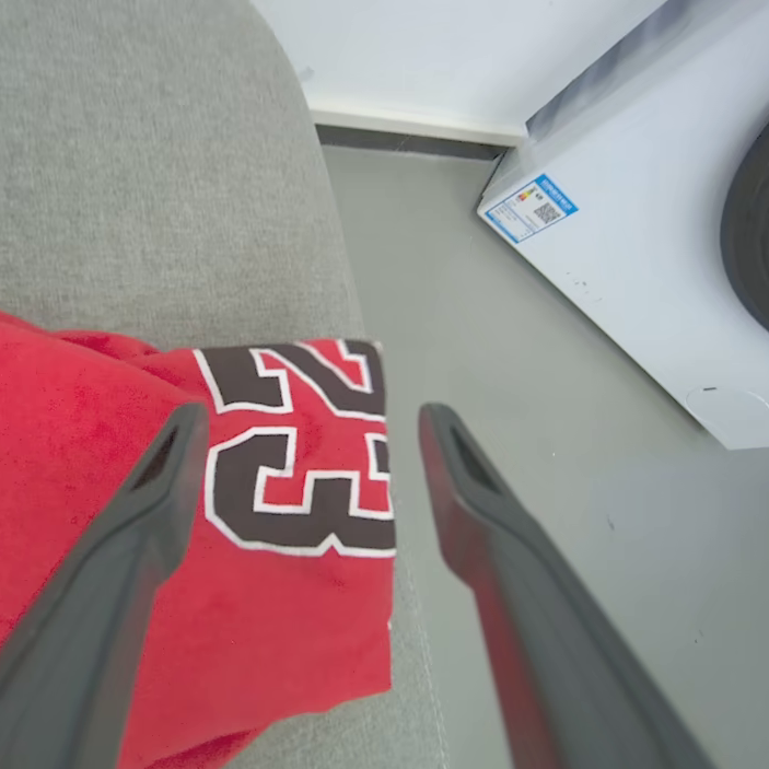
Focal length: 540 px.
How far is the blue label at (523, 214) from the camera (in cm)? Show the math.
Actual span ≈ 9.7 cm
Edge pixels: (501, 230), (561, 190)
Span in pixels = √((561 - 501)² + (230 - 190)²) = 72 px
Distance = focal length × actual span / span in pixels = 540 × 9.7 / 72 = 72.8 cm
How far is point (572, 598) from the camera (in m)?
0.067
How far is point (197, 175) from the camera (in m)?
0.227
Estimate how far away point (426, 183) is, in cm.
76.4
